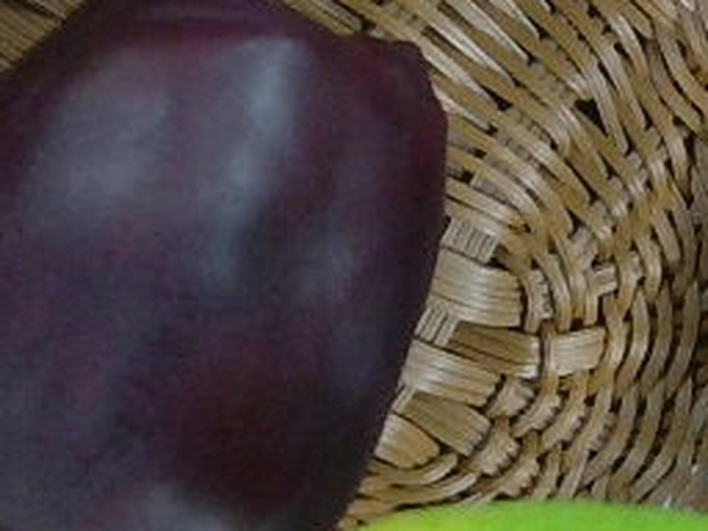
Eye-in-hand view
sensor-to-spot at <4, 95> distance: 6.9 in.
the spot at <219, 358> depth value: 6.5 in.
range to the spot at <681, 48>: 9.0 in.
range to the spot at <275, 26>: 6.6 in.
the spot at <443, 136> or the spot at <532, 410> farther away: The spot at <532, 410>.
